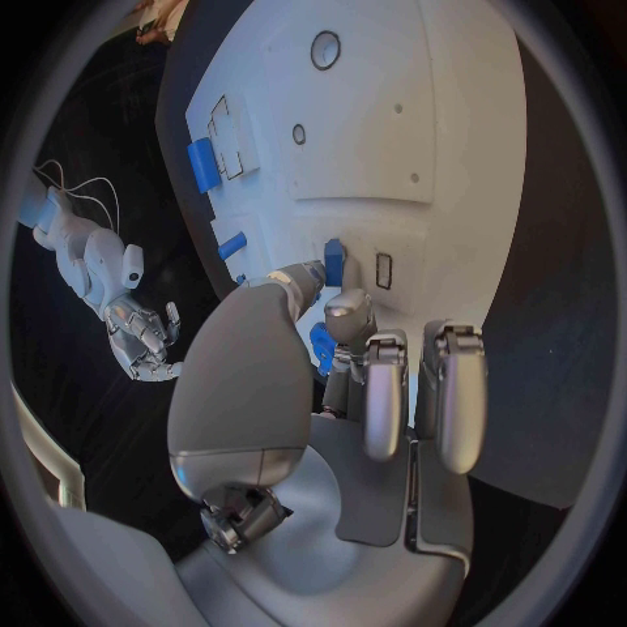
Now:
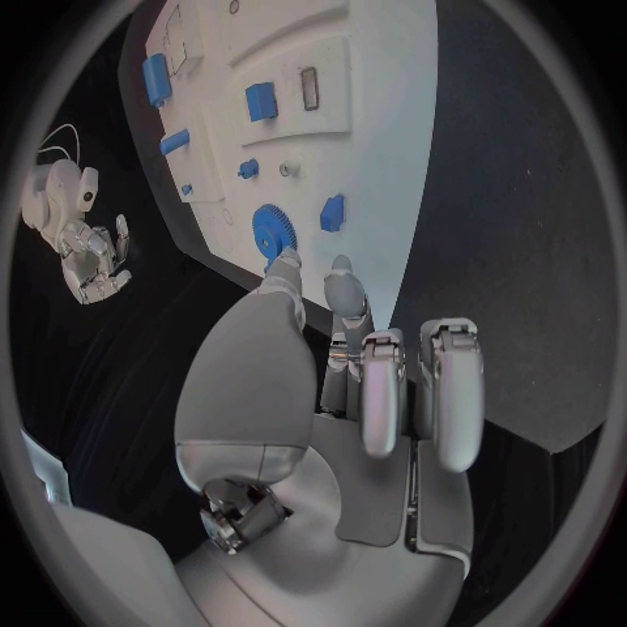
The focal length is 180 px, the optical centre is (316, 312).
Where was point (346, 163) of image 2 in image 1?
[407, 327]
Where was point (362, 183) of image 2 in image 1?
[417, 343]
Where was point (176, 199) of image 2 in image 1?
[221, 267]
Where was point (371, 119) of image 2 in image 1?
[434, 304]
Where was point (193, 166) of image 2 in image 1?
[248, 264]
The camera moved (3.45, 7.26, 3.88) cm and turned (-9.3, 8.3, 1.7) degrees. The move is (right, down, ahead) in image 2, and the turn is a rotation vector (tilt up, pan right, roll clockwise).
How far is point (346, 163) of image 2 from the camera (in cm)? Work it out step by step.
In image 1: (407, 327)
Lens distortion: too large to triangulate
Depth by eye ≈ 11.5 cm
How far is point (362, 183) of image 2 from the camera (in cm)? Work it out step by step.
In image 1: (417, 343)
Lens distortion: too large to triangulate
Depth by eye ≈ 11.9 cm
